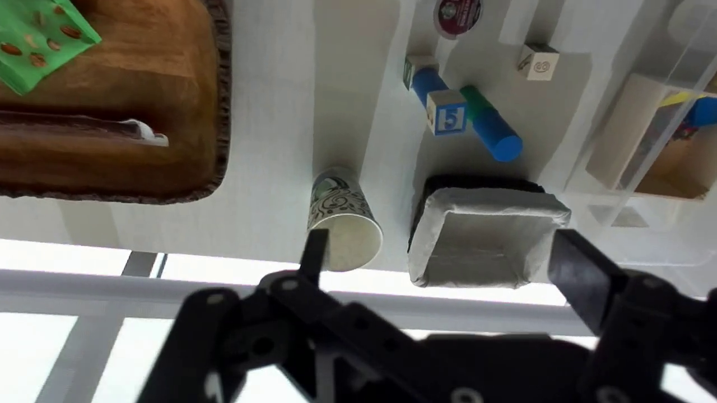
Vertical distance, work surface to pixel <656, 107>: 75 mm
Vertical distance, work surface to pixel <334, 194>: 72 mm
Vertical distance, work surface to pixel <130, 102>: 16 mm
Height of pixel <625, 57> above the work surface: 0 mm
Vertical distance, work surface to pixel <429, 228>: 81 mm
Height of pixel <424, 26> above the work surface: 0 mm
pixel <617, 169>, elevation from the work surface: 68 mm
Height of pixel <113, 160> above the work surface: 26 mm
